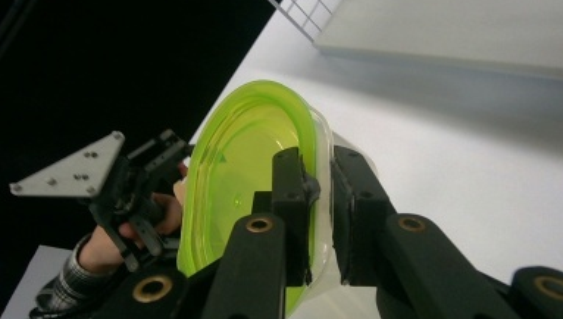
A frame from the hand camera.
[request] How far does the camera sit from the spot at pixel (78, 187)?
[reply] 0.278 m, roughly.
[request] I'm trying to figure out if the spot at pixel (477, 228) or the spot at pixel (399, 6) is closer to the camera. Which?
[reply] Going with the spot at pixel (477, 228).
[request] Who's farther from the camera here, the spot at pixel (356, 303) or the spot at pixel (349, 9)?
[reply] I think the spot at pixel (349, 9).
